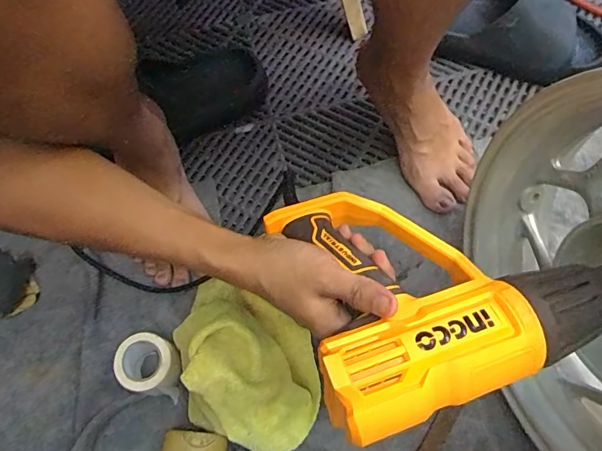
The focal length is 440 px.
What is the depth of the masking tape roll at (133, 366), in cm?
49.5
